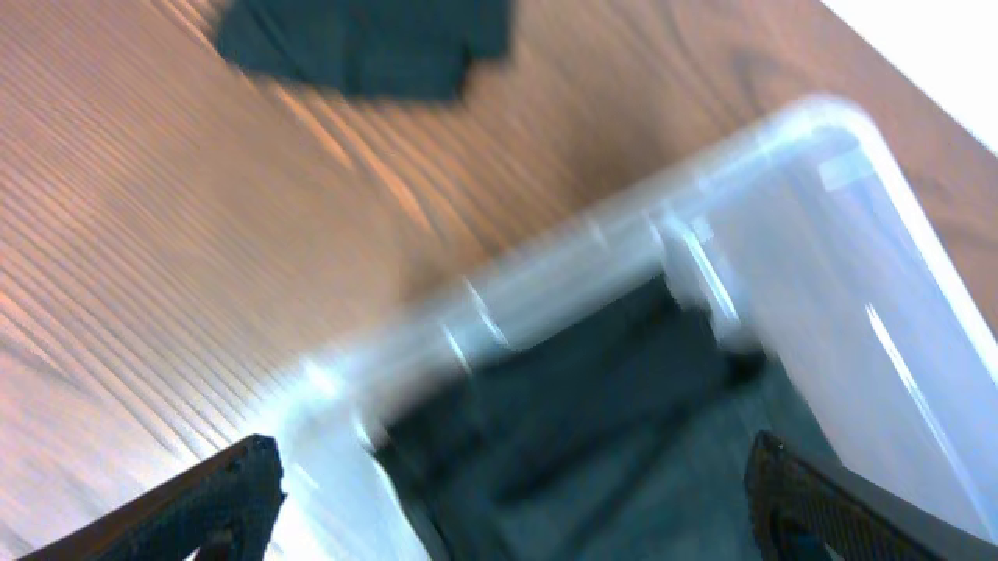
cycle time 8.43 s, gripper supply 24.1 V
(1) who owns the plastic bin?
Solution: Can't tell who owns the bin from a photo.
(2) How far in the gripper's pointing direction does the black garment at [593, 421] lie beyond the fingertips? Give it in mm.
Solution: 149
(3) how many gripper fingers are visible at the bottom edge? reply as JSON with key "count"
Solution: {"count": 2}
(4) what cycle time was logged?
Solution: The logged cycle time was 8.43 s.
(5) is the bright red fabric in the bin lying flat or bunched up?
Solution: The fabric in the bin isn't bright red, it's very dark, close to black.
